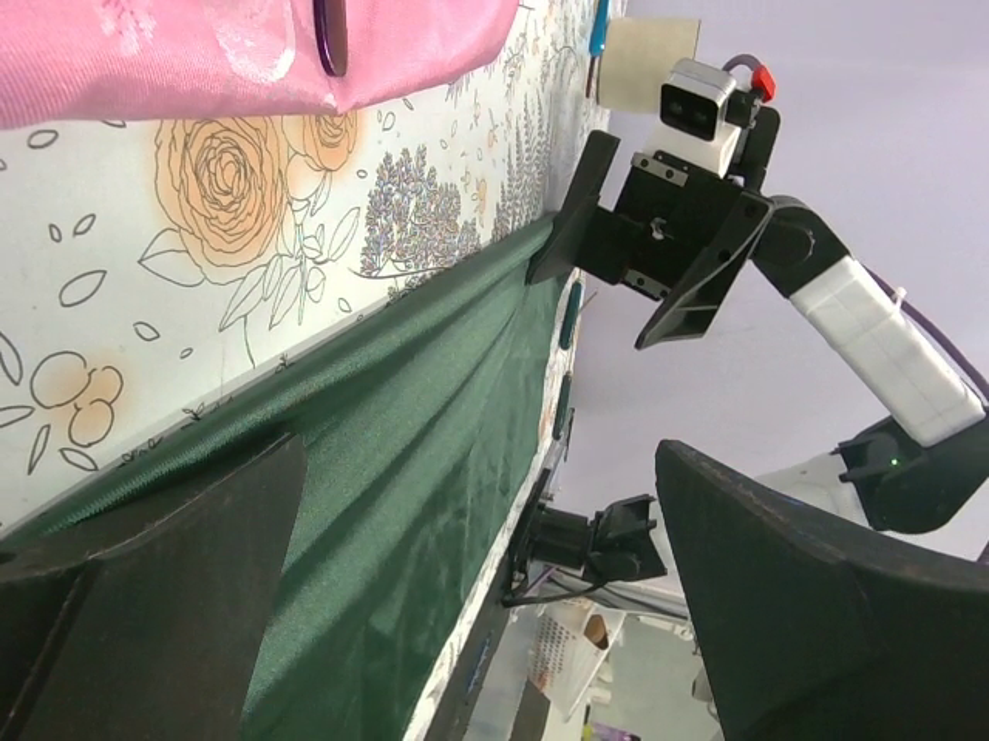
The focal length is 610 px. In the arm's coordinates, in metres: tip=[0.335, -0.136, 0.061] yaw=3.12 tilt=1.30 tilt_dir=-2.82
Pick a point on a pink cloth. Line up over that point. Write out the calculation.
Pink cloth: at (112, 60)
Going straight down, the gripper lands at: (313, 418)
Offset right in the image ≈ -0.041 m
Offset up in the image ≈ 0.088 m
Image right, in the arm's axes = (cos(yaw), sin(yaw)) = (cos(3.12), sin(3.12)) = (-1.000, 0.022)
Image up, in the arm's axes = (-sin(yaw), cos(yaw)) = (-0.022, -1.000)
Move = offset right × image right + offset up × image up = -0.041 × (-1.000, 0.022) + 0.088 × (-0.022, -1.000) = (0.039, -0.089) m
New position = tip + move = (0.335, -0.136) + (0.039, -0.089) = (0.374, -0.225) m
Distance to move = √(0.039² + (-0.089)²) = 0.097 m
Lined up before moving (within 0.02 m)? 0.097 ≥ 0.02, so no
